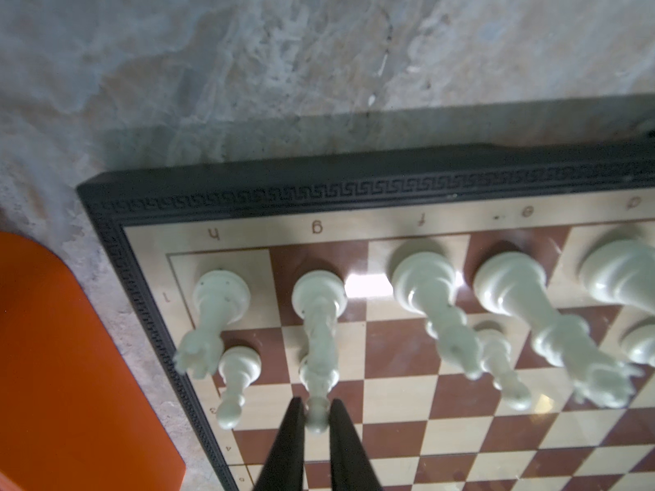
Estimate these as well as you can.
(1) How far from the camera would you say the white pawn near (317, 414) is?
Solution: 8 cm.
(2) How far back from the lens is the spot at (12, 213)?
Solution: 9 cm.
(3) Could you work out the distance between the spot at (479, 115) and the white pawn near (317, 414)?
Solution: 10 cm.
